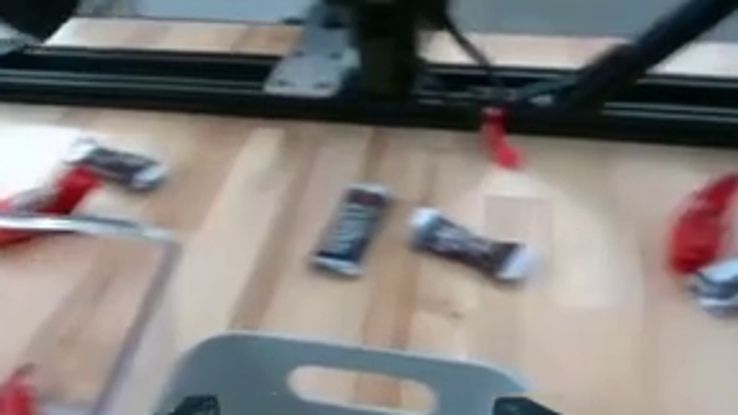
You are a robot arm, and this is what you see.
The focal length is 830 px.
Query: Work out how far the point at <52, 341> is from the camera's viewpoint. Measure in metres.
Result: about 0.435 m
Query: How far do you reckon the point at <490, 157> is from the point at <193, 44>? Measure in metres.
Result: about 0.299 m
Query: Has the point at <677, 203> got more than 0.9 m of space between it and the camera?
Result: nope
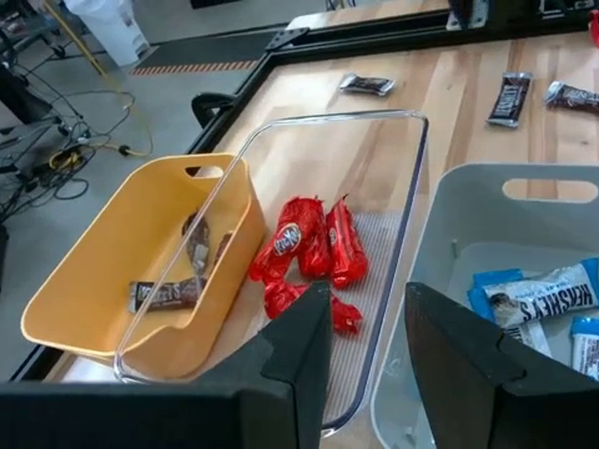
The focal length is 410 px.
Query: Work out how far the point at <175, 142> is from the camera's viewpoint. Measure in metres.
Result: about 2.550 m
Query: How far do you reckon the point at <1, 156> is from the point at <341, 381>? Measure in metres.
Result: about 3.581 m
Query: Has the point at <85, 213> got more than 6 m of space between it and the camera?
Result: nope
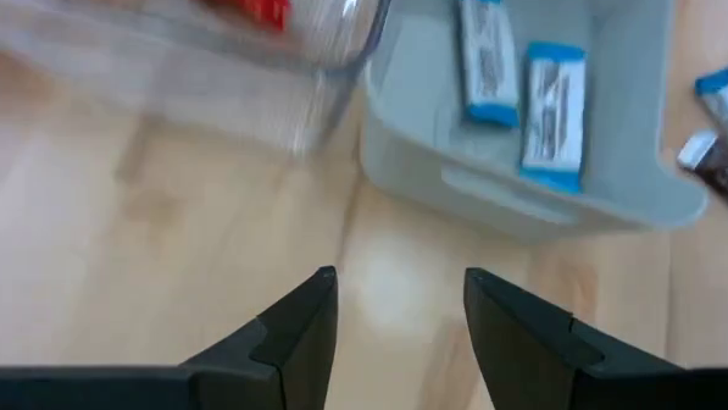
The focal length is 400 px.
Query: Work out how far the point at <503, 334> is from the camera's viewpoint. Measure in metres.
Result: about 0.082 m
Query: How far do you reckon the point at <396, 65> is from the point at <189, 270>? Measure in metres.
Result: about 0.158 m
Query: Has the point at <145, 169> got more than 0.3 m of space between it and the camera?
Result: nope
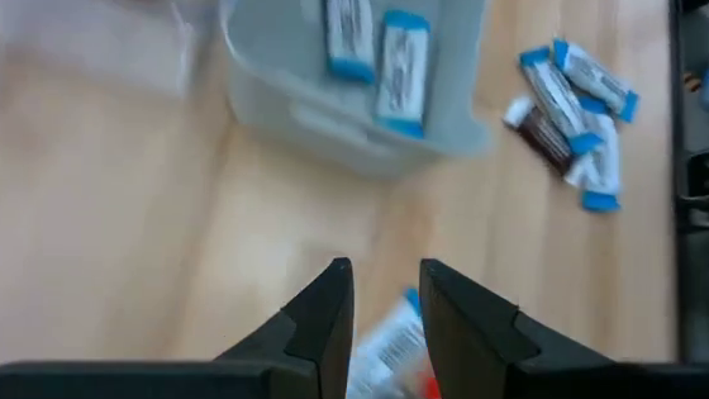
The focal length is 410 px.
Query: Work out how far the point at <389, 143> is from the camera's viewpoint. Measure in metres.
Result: about 0.196 m
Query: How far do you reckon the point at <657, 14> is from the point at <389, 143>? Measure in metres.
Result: about 0.407 m
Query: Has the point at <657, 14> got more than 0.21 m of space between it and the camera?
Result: yep
